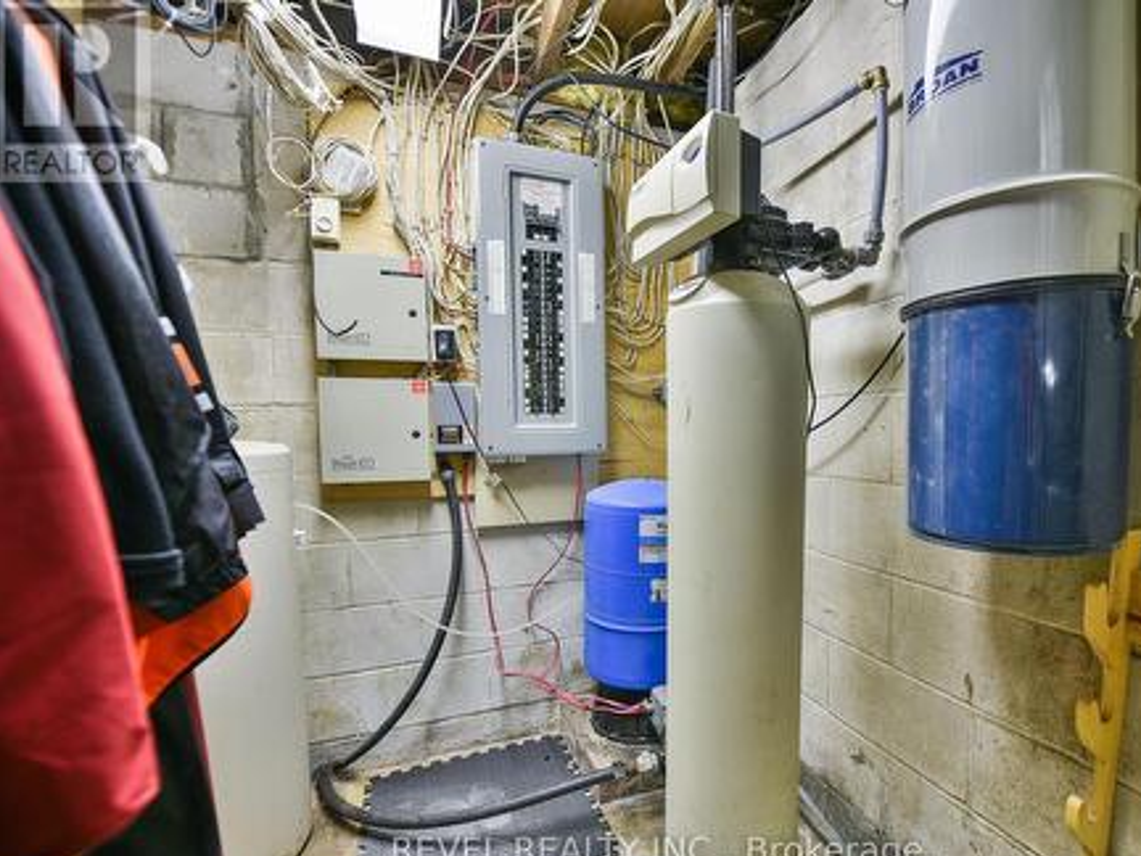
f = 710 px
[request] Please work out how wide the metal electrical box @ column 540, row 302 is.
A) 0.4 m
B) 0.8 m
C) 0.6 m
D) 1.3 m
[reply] A)
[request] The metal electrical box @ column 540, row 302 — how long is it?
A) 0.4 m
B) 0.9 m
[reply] B)
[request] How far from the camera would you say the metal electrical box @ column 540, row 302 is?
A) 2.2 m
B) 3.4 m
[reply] A)
